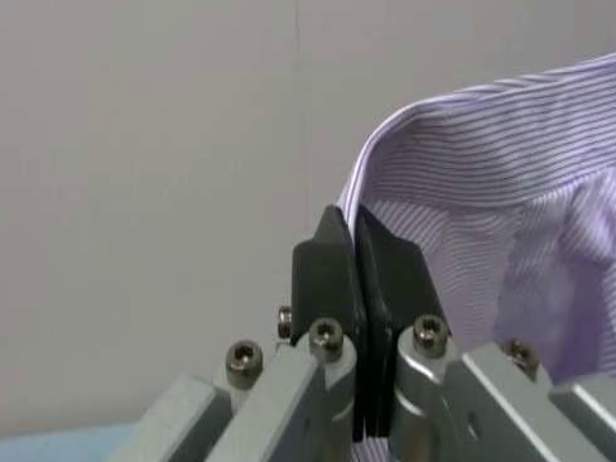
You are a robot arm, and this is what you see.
the depth at the surface at 202,338, in inches? Format: JSON
Answer: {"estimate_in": 32.3}
how much farther is the surface at 153,33 compared to the surface at 510,186
Answer in inches. Format: JSON
Answer: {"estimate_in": 20.3}
What depth would a depth sensor at the camera report for the surface at 184,269, in inches? Format: JSON
Answer: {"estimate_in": 30.8}
So is the surface at 30,446 further from the camera than 20 in, would you say? Format: JSON
Answer: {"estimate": true}
Checking: how far is the surface at 442,75 from my camera right now, in inches? Format: JSON
Answer: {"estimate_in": 29.2}
